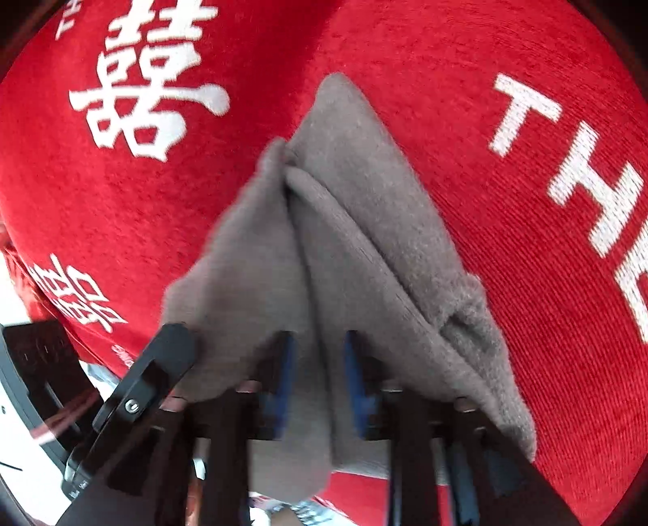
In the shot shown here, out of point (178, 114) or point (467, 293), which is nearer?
point (467, 293)

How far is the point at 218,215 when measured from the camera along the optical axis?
30.5 cm

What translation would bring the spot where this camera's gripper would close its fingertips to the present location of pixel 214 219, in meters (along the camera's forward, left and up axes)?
(0.178, 0.142, 0.109)

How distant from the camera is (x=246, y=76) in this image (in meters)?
0.185

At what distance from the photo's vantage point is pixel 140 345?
1.810ft

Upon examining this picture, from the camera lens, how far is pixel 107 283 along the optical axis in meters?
0.343

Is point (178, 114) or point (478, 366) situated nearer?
point (478, 366)

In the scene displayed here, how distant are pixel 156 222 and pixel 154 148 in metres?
0.105

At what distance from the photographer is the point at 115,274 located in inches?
12.96

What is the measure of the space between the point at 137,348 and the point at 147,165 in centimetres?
58.4

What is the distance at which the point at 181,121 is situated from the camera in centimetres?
19.6

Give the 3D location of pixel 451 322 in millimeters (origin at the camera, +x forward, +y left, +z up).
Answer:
(111, -65, -24)

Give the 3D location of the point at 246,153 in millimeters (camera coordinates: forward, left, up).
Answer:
(255, 85, 137)

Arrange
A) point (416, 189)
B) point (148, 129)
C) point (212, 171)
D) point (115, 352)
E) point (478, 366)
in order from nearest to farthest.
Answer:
point (478, 366), point (416, 189), point (148, 129), point (212, 171), point (115, 352)

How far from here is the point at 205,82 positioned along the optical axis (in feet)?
0.573

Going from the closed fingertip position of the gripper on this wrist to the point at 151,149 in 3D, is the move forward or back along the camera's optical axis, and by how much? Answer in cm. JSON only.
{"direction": "forward", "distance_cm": 7.4}

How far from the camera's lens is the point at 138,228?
0.896ft

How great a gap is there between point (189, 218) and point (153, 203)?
55 mm

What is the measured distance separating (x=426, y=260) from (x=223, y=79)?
0.808 feet

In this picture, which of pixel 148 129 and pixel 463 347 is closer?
pixel 463 347

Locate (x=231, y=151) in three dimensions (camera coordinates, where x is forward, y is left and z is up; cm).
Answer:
(24.6, 10.1, 13.8)

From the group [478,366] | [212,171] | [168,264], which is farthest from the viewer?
[168,264]

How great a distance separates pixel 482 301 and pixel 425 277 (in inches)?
1.26

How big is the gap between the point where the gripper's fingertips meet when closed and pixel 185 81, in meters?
0.265

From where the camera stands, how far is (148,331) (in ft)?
1.646

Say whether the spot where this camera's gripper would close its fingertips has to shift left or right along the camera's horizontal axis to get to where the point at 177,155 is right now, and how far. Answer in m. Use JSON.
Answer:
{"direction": "left", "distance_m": 0.159}

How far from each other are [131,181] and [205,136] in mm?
109
